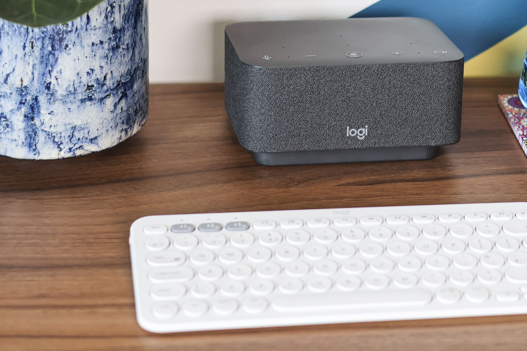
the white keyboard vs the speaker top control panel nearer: The white keyboard
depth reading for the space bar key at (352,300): 63.4 cm
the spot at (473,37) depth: 91.2 cm
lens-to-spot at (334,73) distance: 74.4 cm
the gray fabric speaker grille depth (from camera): 75.3 cm
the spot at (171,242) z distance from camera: 67.2 cm
